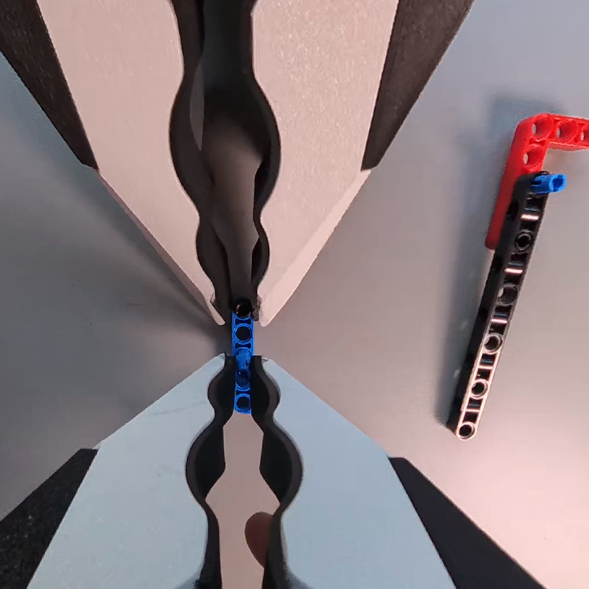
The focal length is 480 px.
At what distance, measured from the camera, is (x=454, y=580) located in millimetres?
65

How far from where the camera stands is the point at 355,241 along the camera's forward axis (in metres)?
0.173

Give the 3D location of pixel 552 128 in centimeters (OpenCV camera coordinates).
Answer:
(7.6, -4.5, 16.8)

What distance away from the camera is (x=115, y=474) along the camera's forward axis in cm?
8.1

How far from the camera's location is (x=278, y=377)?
120 millimetres

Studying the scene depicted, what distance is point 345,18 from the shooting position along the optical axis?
99 millimetres

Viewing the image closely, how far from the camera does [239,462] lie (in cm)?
16.9

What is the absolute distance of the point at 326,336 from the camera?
17.3 centimetres

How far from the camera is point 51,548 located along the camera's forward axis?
0.064 metres

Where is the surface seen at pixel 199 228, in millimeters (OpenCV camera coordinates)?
(-25, -15, 127)

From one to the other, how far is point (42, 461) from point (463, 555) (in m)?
0.151

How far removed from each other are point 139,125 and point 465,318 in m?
0.124

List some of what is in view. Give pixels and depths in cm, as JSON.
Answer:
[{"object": "small blue beam", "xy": [243, 338], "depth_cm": 16.4}]
